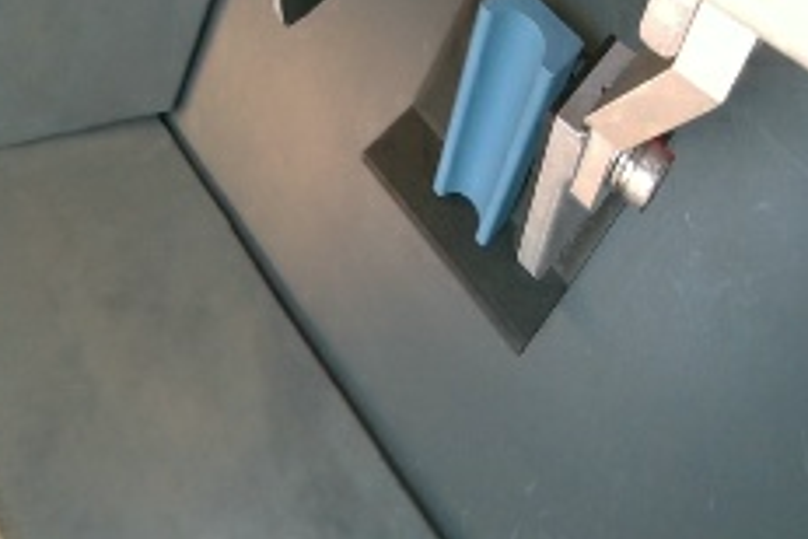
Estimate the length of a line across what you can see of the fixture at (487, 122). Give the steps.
Actual size ≈ 9.9 cm
Opposite edges: (455, 194), (543, 3)
Apparent size = √((543 − 455)² + (194 − 3)²) = 210 px
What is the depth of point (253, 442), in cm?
36.1
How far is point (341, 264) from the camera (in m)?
0.37
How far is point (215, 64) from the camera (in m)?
0.42
